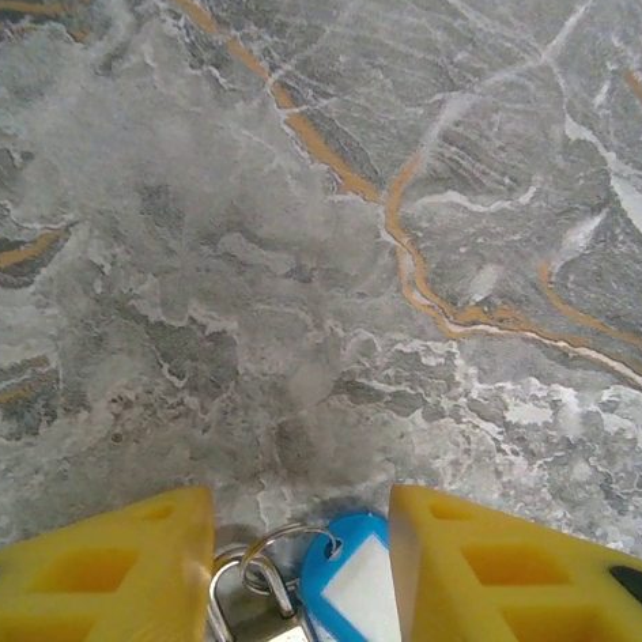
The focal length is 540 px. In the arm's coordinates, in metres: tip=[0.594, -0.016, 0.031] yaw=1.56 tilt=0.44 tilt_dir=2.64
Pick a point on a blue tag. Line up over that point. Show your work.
Blue tag: at (347, 586)
Going straight down, the gripper lands at: (292, 503)
Error right in the picture ≈ 0.010 m
Error up in the picture ≈ -0.016 m
Picture right, in the arm's axes = (cos(yaw), sin(yaw)) = (cos(1.56), sin(1.56)) = (0.011, 1.000)
Picture up, in the arm's axes = (-sin(yaw), cos(yaw)) = (-1.000, 0.011)
Move = error right · picture right + error up · picture up = 0.010 · (0.011, 1.000) + (-0.016) · (-1.000, 0.011) = (0.016, 0.010) m
Goal = tip + move = (0.594, -0.016) + (0.016, 0.010) = (0.610, -0.006) m
Length of the move = √(0.016² + 0.010²) = 0.019 m
Lined up already (within 0.02 m)? 0.019 < 0.02, so yes
